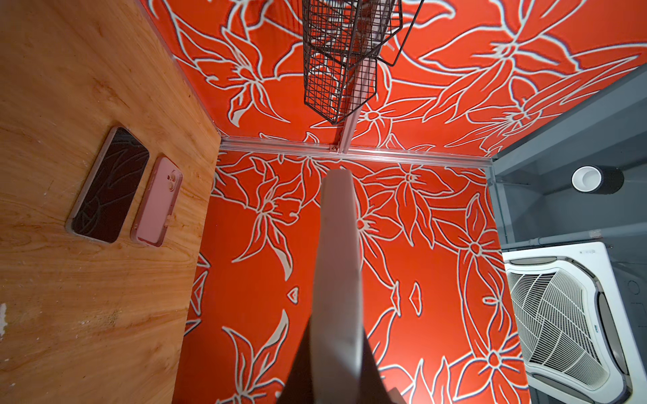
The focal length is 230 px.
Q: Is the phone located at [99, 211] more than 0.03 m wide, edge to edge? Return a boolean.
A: True
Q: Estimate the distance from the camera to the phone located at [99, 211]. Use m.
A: Approximately 0.30 m.
